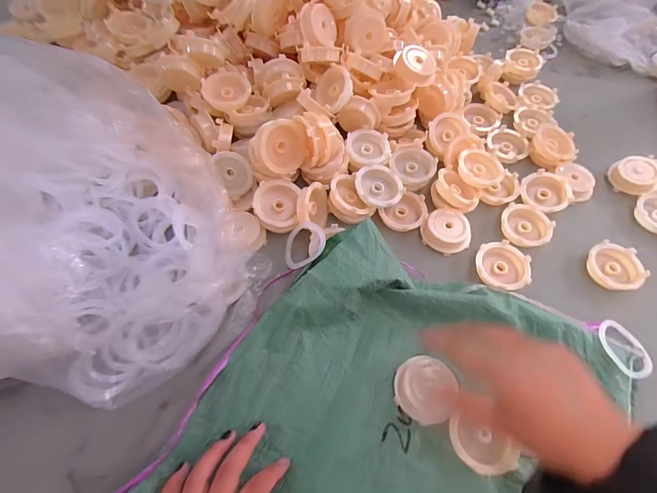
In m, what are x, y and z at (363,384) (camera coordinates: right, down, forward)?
(0.033, 0.130, 0.346)

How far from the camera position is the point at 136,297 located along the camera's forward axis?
37.0cm

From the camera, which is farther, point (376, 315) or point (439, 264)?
point (439, 264)

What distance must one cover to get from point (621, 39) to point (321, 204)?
59.8cm

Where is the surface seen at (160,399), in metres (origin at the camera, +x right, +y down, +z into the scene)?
(-0.155, 0.141, 0.337)

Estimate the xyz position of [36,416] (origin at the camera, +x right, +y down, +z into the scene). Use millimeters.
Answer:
(-270, 157, 339)

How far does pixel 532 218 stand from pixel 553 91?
0.834 feet

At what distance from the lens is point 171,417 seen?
1.106 feet

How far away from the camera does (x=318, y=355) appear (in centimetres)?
35.7

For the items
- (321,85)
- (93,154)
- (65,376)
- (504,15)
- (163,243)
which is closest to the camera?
(65,376)

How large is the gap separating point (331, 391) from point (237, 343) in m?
0.099

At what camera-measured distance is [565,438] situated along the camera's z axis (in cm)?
23.5

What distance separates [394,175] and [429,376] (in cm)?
23.2

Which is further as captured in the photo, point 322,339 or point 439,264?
point 439,264

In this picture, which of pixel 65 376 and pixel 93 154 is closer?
pixel 65 376

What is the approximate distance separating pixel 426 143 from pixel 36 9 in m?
0.636

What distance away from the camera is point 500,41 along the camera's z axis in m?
0.648

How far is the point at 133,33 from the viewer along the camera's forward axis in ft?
1.691

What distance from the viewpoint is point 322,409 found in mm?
337

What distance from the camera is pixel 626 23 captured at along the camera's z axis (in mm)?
599

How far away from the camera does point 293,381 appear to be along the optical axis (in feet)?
1.135

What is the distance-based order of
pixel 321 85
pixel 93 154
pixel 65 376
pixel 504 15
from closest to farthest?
pixel 65 376
pixel 93 154
pixel 321 85
pixel 504 15

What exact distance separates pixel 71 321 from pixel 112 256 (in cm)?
8.2
